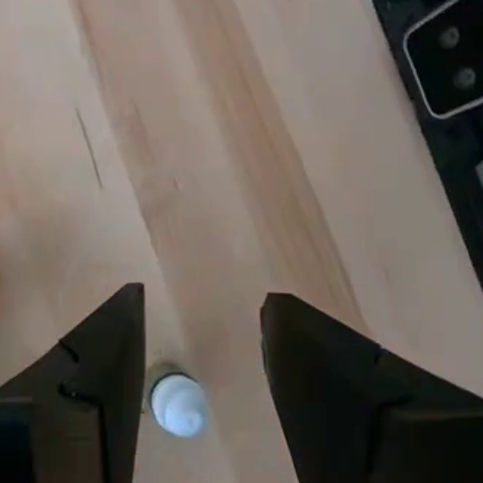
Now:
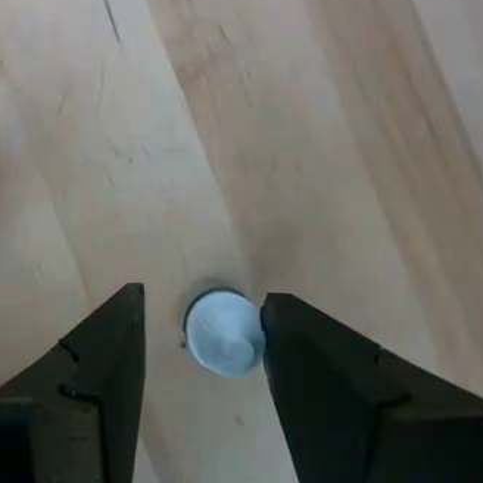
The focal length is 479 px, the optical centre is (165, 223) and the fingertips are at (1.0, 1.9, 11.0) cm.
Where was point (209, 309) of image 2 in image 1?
[170, 391]
